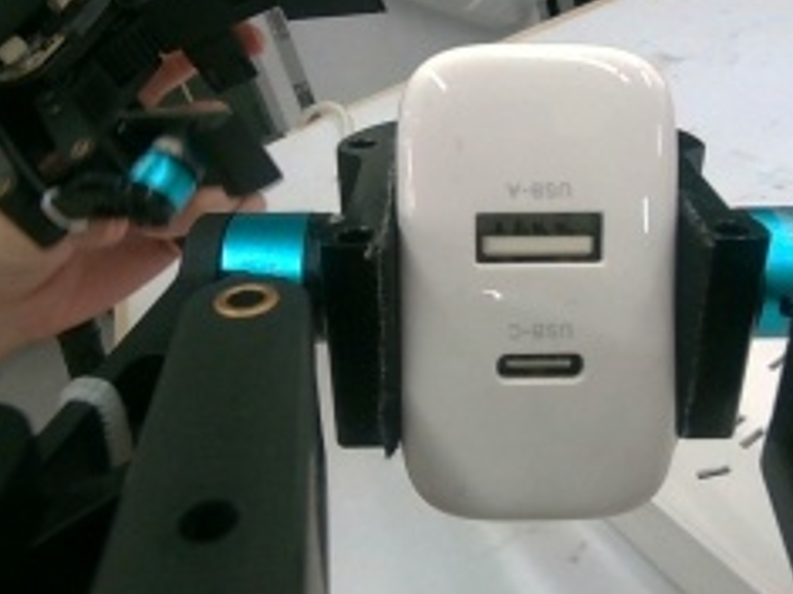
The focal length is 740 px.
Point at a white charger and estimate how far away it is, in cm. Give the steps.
Pixel: (538, 136)
Edges: (536, 45), (536, 518)
Span in pixels = 518 − 45 = 473 px
Physical span ≈ 6.1 cm
Distance = focal length × physical span ÷ span in pixels = 740 × 6.1 ÷ 473 = 9.5 cm
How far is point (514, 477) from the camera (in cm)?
9.5
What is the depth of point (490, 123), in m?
0.093
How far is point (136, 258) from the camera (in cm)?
28.2
